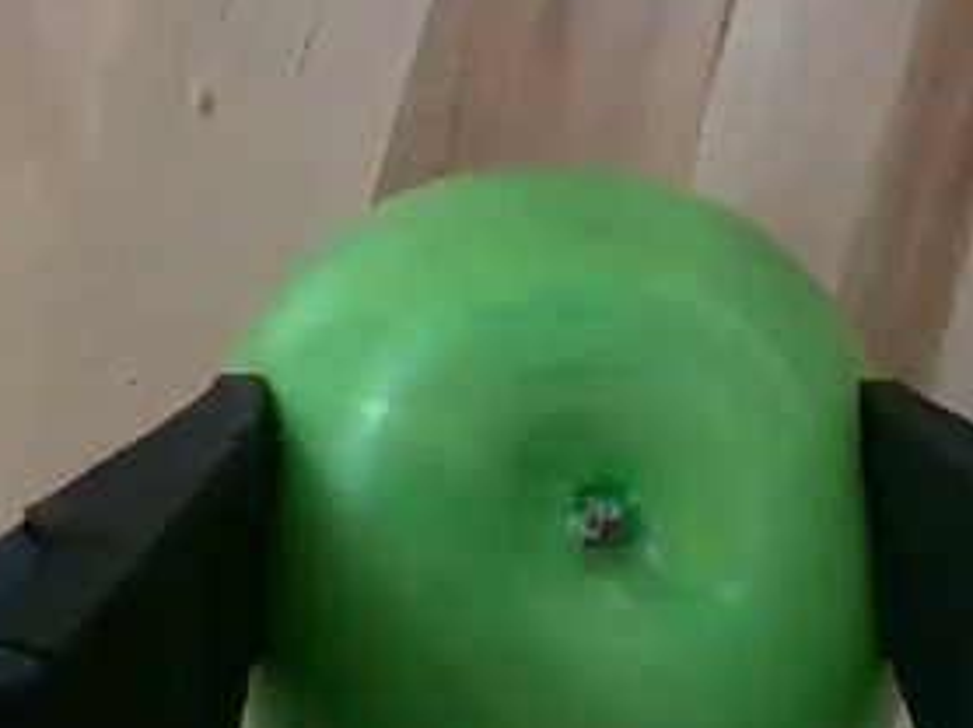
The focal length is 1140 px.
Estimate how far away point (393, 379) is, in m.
0.092
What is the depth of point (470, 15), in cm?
16.9
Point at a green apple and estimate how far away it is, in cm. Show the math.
Pixel: (561, 516)
Opposite edges: (281, 516), (862, 516)
Size in pixels = 862 - 281 = 581 px
Real size ≈ 4.8 cm
Depth = focal length × real size / size in pixels = 1140 × 4.8 / 581 = 9.4 cm
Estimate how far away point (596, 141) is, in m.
0.168
